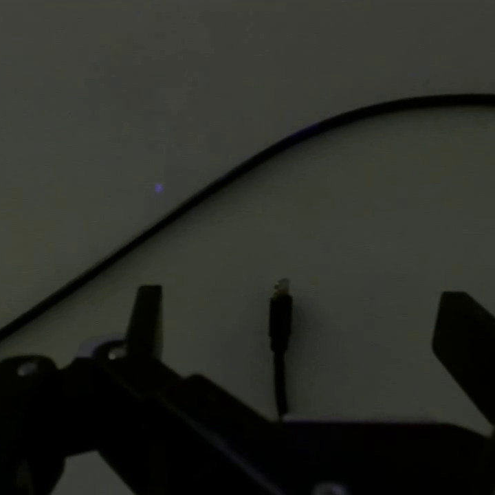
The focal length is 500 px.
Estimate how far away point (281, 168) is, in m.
0.184
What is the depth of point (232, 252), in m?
0.187
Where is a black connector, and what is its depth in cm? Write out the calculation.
Position in the image: (281, 300)
Edge pixels: (276, 409), (282, 279)
Apparent size = √((282 − 276)² + (409 − 279)²) = 130 px
Actual size ≈ 5.0 cm
Distance from the camera = focal length × actual size / apparent size = 500 × 5.0 / 130 = 19.2 cm
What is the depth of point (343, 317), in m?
0.190
